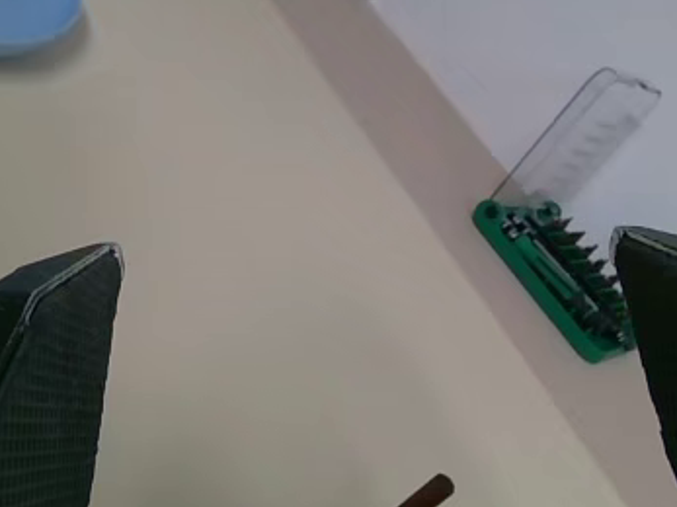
Of the point at (92,402) and the point at (463,326), the lower depth value goes to the point at (92,402).
Of the point at (63,357) and the point at (627,172), the lower depth value goes to the point at (63,357).
Of the point at (555,309) and the point at (463,141), the lower depth value goes to the point at (555,309).
The distance from the point at (555,309) to the point at (22,478) is 56.0 centimeters.
Judging by eye, the point at (22,478) is 6.9 centimeters from the camera.
